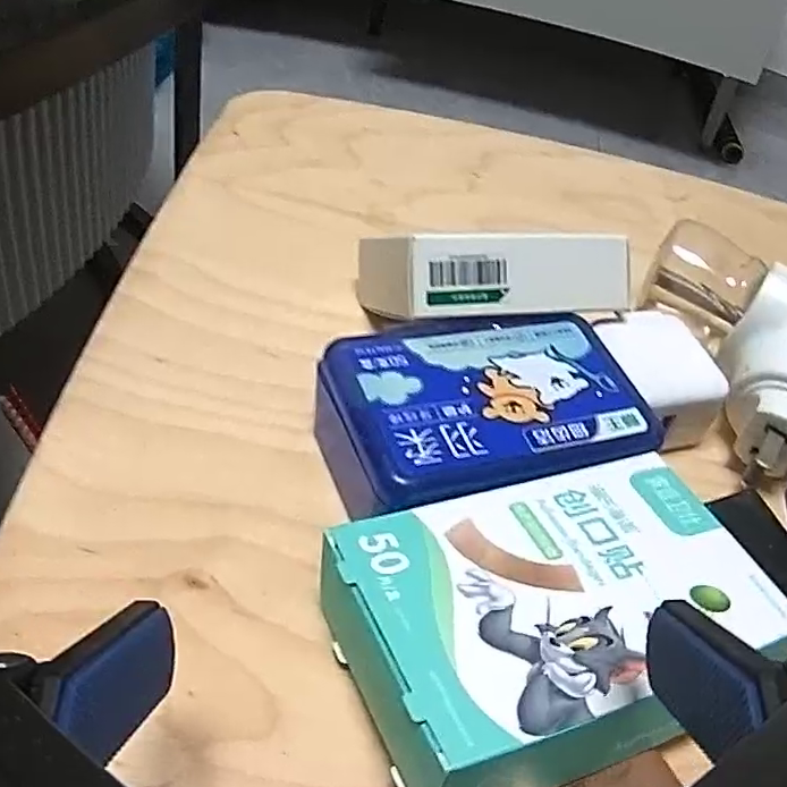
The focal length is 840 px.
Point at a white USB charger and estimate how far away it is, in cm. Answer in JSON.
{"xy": [663, 373], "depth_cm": 26.0}
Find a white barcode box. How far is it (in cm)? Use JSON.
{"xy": [493, 276], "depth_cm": 25.1}
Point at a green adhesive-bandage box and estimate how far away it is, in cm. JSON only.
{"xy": [527, 620], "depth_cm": 17.7}
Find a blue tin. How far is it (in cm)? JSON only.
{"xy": [484, 407], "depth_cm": 22.7}
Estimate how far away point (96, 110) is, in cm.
46.1
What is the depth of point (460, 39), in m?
1.457
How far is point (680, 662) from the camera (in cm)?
12.3
